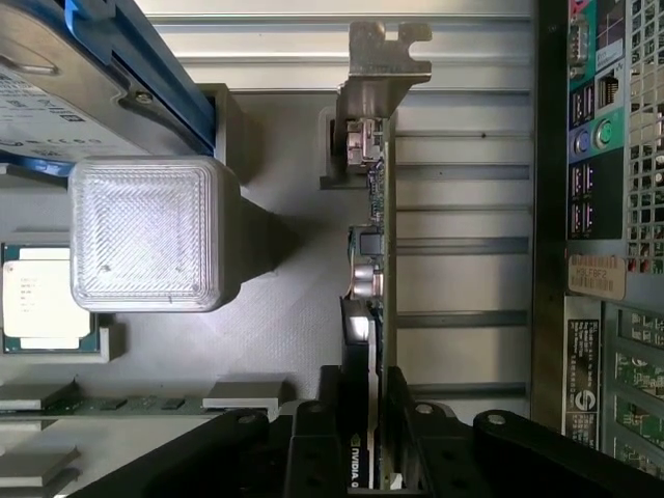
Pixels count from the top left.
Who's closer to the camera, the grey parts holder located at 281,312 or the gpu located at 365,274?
The gpu is nearer the lens.
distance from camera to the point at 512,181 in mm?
The point at 512,181 sits about 218 millimetres away.
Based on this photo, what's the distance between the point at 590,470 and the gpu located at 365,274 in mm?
That's roughly 83 millimetres.
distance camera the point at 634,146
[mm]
The point at 634,146 sits about 155 millimetres away.
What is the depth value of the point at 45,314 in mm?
That's 196 millimetres.
